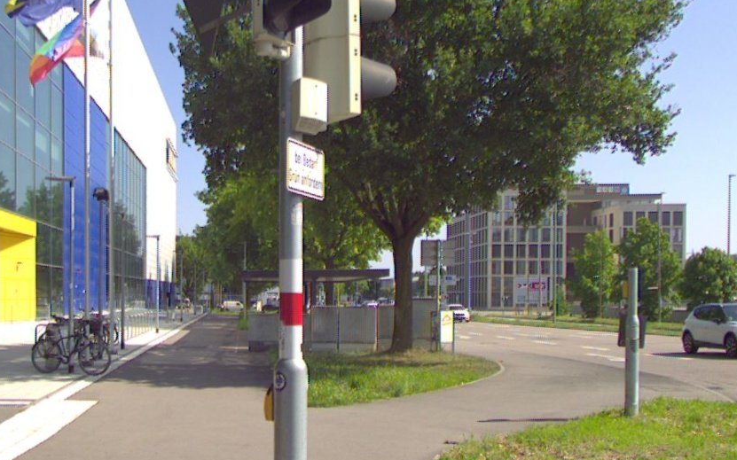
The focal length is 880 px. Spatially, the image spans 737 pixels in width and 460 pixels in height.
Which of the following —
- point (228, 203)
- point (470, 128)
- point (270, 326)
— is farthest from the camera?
point (228, 203)

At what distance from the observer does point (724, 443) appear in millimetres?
9699

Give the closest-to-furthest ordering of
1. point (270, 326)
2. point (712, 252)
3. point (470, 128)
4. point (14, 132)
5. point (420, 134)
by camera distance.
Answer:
point (420, 134) → point (470, 128) → point (270, 326) → point (14, 132) → point (712, 252)

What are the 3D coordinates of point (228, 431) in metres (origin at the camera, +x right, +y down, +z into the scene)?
(-1.67, 2.33, 10.40)

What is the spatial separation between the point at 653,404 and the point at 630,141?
1035 centimetres

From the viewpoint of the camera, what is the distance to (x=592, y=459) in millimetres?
8647

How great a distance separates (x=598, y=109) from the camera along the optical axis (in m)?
19.8

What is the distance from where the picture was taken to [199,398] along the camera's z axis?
14.2m

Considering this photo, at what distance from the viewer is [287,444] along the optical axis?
946cm

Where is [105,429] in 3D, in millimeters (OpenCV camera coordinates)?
(-3247, 2391, 10483)

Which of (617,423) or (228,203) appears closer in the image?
(617,423)

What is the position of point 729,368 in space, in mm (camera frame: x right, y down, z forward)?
(8236, 3181, 22459)

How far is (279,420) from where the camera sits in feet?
37.6

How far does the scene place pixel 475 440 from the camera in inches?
357

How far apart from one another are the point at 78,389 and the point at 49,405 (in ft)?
7.59

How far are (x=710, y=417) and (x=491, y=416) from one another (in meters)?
2.57

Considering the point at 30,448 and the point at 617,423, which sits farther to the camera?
the point at 617,423

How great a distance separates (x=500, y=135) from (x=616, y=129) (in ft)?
13.3

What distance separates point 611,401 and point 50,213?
4063 centimetres

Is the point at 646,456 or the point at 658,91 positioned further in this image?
the point at 658,91

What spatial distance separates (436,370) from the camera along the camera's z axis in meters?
17.7

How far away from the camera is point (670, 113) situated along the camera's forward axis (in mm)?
21485

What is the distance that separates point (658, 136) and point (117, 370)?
13.1 metres
